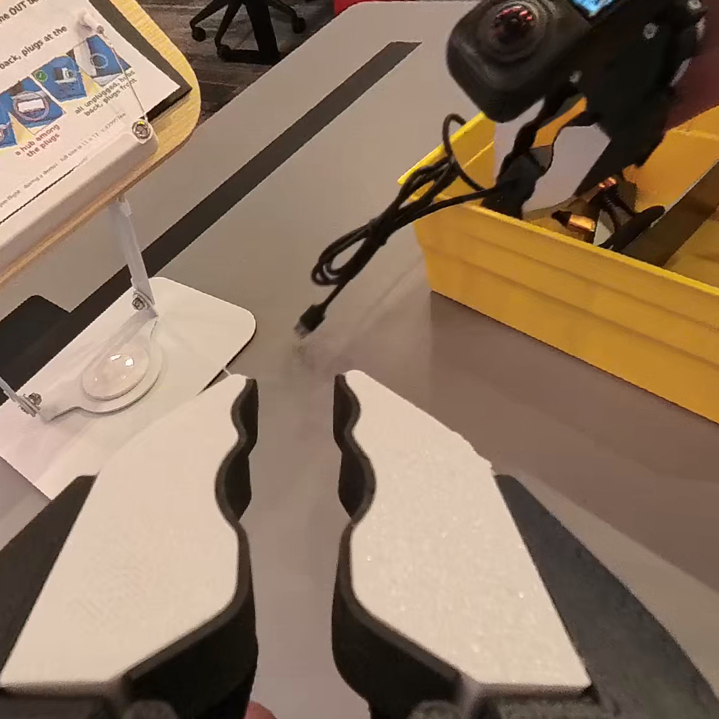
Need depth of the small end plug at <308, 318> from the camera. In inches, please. I'd say 18.0 inches.
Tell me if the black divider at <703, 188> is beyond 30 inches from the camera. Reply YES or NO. NO
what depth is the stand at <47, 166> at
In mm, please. I'd estimate 333 millimeters.
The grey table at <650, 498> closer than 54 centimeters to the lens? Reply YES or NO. YES
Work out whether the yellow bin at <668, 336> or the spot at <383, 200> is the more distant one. The spot at <383, 200> is more distant.
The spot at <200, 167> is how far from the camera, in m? Around 0.688 meters.
